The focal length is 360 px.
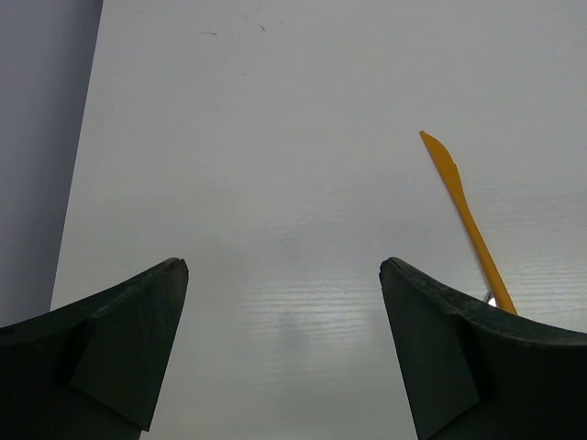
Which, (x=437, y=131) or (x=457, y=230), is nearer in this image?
(x=457, y=230)

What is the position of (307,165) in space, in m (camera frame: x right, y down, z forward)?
(0.009, -0.048, 0.292)

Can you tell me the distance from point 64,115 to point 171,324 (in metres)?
0.318

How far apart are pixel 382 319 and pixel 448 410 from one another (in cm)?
16.3

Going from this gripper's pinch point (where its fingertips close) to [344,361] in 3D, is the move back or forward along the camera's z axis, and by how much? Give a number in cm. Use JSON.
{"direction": "forward", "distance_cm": 9.2}

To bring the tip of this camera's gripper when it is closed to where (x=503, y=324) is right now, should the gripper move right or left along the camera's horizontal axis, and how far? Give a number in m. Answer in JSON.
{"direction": "right", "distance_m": 0.051}

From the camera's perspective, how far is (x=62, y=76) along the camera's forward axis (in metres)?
0.358

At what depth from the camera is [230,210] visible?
11.40 inches

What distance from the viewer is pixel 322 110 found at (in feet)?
1.005

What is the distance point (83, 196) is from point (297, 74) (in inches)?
8.62

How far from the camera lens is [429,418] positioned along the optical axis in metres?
0.099

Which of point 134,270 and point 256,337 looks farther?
point 134,270

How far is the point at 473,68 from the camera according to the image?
29.7 cm

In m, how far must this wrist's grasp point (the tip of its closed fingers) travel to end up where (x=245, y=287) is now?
0.126

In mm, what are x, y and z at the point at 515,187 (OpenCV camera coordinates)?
(161, -28, 260)

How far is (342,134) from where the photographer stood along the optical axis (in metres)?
0.296

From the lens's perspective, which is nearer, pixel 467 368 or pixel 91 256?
pixel 467 368

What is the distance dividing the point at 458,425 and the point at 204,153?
0.915 feet

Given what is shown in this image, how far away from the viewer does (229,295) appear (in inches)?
10.54

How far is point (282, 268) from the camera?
26.8 centimetres

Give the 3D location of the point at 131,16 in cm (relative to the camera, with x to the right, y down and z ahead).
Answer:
(-17.6, -22.4, 38.0)

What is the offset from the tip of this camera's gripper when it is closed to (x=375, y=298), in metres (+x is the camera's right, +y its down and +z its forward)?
(0.062, 0.035, 0.102)

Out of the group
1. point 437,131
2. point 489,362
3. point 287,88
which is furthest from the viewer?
point 287,88

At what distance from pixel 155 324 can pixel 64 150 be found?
0.306 m

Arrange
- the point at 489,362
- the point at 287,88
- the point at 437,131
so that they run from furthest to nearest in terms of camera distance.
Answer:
1. the point at 287,88
2. the point at 437,131
3. the point at 489,362

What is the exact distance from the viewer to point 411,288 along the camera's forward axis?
0.367 feet

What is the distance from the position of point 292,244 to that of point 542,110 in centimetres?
22.0
